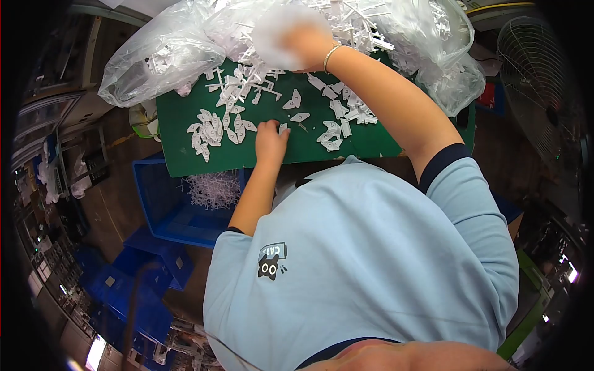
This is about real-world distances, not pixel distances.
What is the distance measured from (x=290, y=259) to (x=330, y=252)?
0.050 metres

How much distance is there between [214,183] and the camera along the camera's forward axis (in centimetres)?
104.0

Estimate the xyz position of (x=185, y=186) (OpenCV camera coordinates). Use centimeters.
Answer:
(-99.1, 4.4, 138.7)

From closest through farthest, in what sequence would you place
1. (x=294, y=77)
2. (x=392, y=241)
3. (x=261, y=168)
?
(x=392, y=241)
(x=261, y=168)
(x=294, y=77)

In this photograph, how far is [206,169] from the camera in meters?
0.558

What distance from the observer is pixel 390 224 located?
0.606ft

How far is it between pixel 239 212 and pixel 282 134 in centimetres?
21.9

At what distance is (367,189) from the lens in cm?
22.6

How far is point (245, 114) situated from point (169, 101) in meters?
0.288

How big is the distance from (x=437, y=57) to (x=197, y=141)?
0.703m

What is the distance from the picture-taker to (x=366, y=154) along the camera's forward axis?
21.90 inches

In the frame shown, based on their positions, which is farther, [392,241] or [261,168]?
[261,168]

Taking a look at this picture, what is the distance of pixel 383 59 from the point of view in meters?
0.458

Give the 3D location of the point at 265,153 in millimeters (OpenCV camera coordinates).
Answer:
(-86, -64, 430)

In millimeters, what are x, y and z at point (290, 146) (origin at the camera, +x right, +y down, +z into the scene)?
(-38, -103, 553)

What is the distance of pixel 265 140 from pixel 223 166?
8.12 inches

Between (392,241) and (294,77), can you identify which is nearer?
(392,241)

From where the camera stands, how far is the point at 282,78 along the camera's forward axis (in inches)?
18.21

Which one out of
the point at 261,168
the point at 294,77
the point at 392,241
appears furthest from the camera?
the point at 294,77

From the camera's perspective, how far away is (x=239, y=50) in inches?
14.48

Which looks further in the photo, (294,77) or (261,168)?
(294,77)

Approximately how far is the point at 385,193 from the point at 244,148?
17.43 inches

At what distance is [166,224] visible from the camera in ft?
3.575
